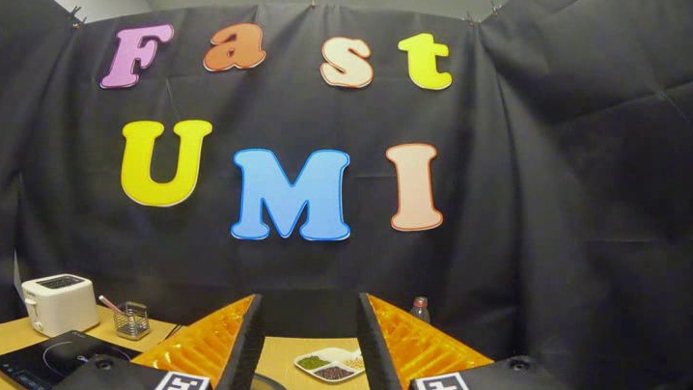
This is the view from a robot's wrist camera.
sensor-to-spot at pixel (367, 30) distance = 101.7 centimetres
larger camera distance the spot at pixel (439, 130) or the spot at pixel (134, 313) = the spot at pixel (439, 130)
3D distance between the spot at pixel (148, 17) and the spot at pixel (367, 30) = 92.3 centimetres
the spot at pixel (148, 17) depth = 88.9 centimetres
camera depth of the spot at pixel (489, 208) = 90.3 centimetres
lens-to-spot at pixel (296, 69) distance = 94.7 centimetres
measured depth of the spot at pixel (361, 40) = 100.6 centimetres
